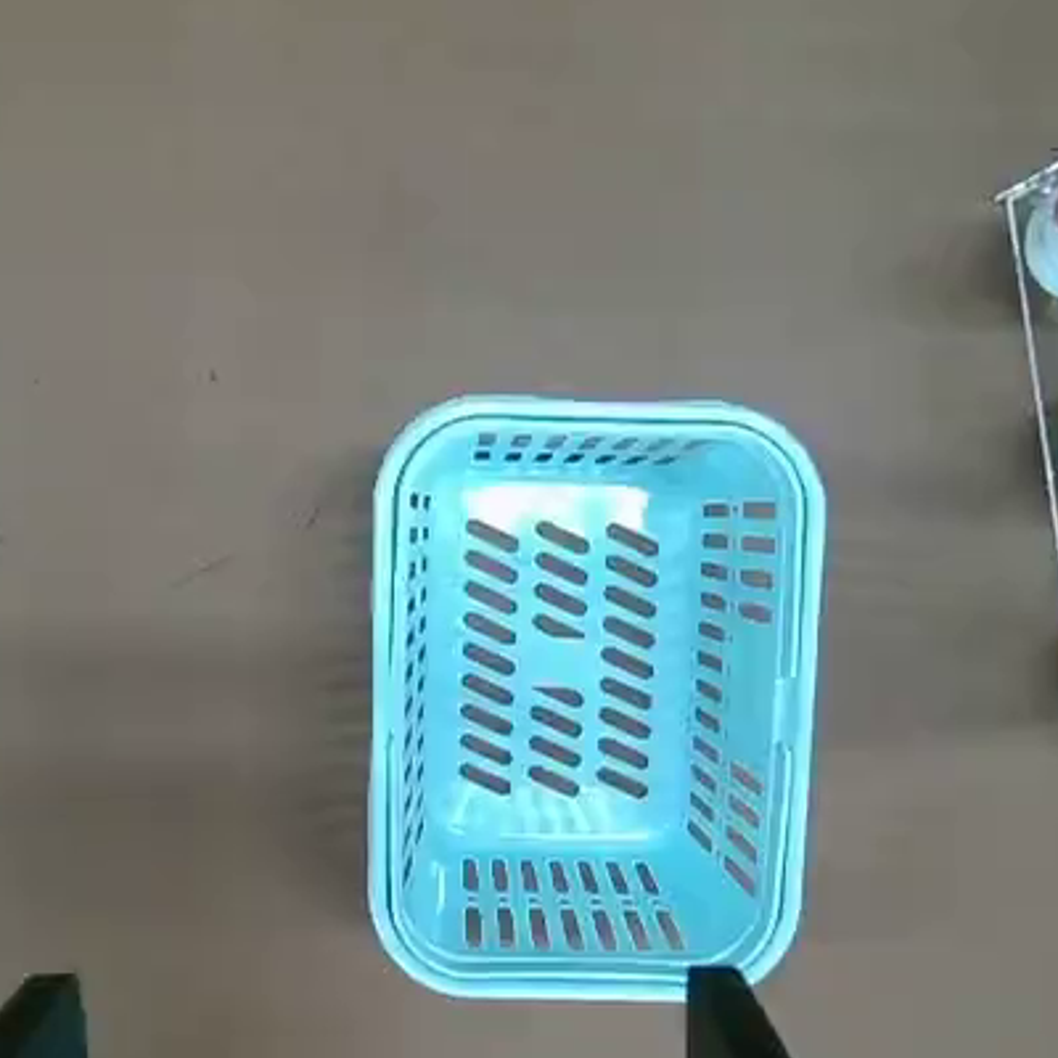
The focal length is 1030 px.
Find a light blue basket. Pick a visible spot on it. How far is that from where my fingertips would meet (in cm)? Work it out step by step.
Where the fingertips would meet: at (394, 977), depth ≈ 15.6 cm
Light blue basket: at (596, 696), depth ≈ 61.0 cm
Ahead = object depth − fingertip depth = 61.0 − 15.6 = 45.4 cm
Right of the fingertips ≈ 9.5 cm
Down from the fingertips ≈ -0.8 cm
Total distance = √(ahead² + right² + down²) = √(45.4² + 9.5² + (-0.8)²) = 46.4 cm
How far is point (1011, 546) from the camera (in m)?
0.609
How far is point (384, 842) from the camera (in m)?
0.471
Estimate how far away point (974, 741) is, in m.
0.619
